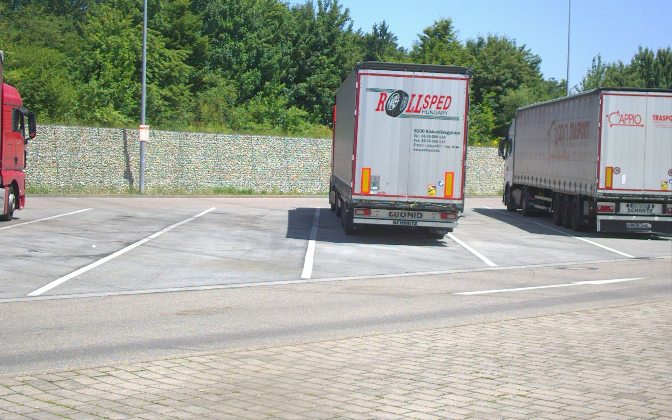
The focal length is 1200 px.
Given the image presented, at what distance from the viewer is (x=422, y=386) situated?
326 inches

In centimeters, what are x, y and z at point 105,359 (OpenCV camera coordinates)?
(-188, 126, 987)

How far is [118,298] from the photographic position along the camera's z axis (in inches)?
611

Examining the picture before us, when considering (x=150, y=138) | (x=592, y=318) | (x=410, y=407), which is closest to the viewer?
(x=410, y=407)

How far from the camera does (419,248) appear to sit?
26114mm

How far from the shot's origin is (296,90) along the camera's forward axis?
193 feet

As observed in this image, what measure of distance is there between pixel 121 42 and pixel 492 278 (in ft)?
114

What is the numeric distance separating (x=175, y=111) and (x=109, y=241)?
2831 centimetres

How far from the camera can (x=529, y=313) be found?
13980mm

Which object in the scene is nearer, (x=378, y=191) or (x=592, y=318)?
(x=592, y=318)

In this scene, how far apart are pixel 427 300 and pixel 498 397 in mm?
7401

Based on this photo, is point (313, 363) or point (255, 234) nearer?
point (313, 363)

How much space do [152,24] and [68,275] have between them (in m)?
35.5

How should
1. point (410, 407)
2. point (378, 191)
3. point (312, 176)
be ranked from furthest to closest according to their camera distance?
point (312, 176)
point (378, 191)
point (410, 407)

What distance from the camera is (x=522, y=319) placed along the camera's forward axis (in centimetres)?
1214

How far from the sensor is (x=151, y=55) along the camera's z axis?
52.1m

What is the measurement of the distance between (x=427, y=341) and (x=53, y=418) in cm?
422

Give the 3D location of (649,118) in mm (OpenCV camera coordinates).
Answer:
(8384, -2302, 31857)

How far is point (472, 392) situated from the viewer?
8.09 meters

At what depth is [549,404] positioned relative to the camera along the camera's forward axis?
777 centimetres

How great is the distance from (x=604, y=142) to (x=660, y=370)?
23.8m

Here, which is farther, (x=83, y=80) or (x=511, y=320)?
(x=83, y=80)

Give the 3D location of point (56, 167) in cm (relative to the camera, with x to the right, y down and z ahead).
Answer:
(-1057, -144, 4569)
